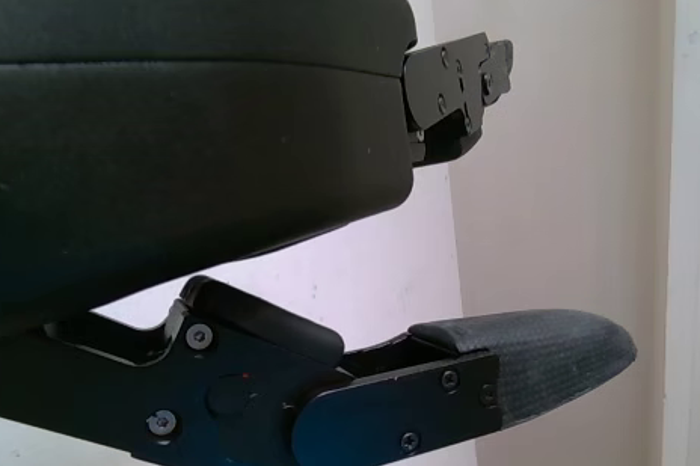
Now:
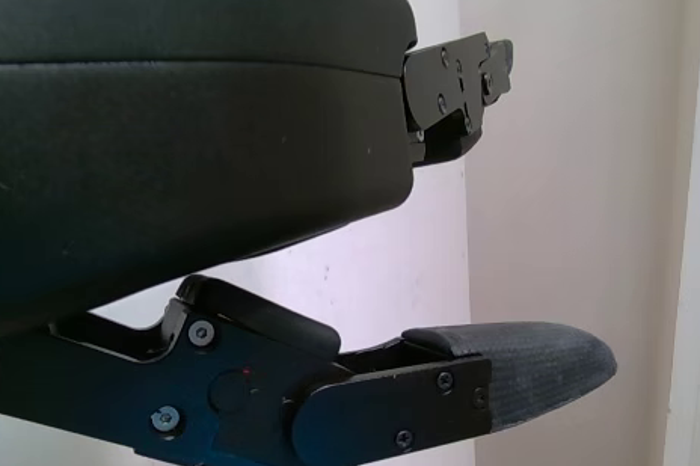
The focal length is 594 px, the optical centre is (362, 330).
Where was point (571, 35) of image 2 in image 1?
[546, 36]
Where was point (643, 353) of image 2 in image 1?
[637, 344]
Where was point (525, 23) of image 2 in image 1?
[501, 27]
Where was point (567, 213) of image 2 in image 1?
[554, 210]
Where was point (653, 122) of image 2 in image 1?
[633, 118]
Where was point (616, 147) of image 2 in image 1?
[598, 143]
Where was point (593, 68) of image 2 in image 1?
[570, 68]
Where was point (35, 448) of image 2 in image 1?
out of view
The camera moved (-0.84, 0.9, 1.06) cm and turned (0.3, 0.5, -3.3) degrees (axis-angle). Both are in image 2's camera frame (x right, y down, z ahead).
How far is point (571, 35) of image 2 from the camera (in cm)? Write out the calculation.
Match in image 1: (546, 36)
Lens distortion: small
Corrected for the turn = (546, 36) rotated by (-0.3, -0.5, 3.3) degrees = (556, 52)
Shift in y = 52 − 35 = 17 px
Pixels from centre = 52 − 330 = -278 px
Depth = (focal length × move down − pixels from centre × move ahead) ÷ shift = (594 × 0.9 − (-278) × 1.06) ÷ 17 = (534.6 − (-294.68)) ÷ 17 = 829.28 ÷ 17 = 48.8 cm
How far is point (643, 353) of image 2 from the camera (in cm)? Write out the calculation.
Match in image 1: (637, 344)
Lens distortion: small
Corrected for the turn = (637, 344) rotated by (-0.3, -0.5, 3.3) degrees = (629, 363)
Shift in x = 629 − 643 = -14 px
Pixels from centre = 629 − 362 = 267 px
Depth = (focal length × move right − pixels from centre × move ahead) ÷ shift = (594 × (-0.84) − 267 × 1.06) ÷ (-14) = (-498.96 − 283.02) ÷ (-14) = -781.98 ÷ (-14) = 55.9 cm
